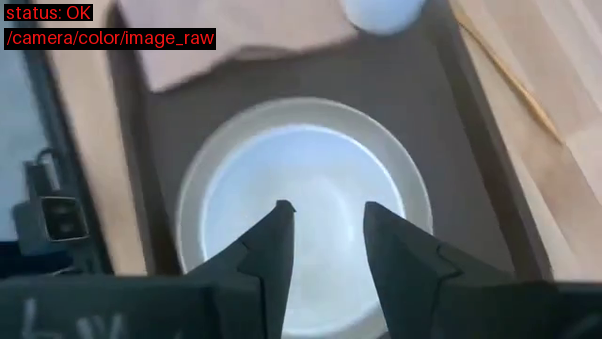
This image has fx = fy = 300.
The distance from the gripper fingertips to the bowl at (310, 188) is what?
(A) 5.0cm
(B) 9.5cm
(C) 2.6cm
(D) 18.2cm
(D) 18.2cm
